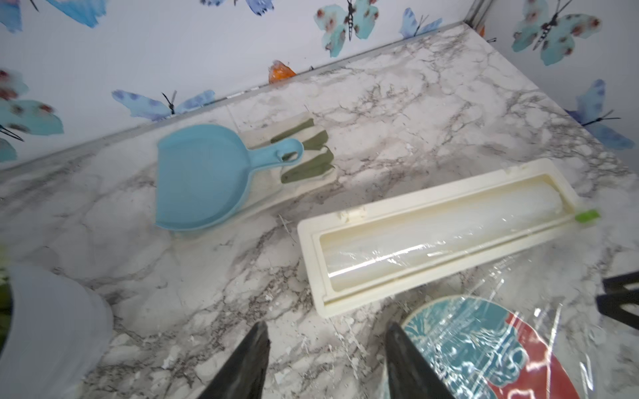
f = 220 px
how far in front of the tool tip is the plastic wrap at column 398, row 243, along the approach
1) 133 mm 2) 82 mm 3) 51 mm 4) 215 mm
1) 133 mm
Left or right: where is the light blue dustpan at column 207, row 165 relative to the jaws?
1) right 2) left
2) left
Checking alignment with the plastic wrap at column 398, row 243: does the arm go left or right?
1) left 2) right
2) right
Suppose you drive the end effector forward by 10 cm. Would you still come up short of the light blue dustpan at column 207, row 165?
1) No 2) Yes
2) Yes
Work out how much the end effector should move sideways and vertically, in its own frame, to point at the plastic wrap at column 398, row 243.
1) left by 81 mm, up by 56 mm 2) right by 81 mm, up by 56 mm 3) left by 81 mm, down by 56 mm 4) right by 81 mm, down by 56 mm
4) right by 81 mm, down by 56 mm
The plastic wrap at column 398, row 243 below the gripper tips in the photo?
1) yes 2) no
2) no
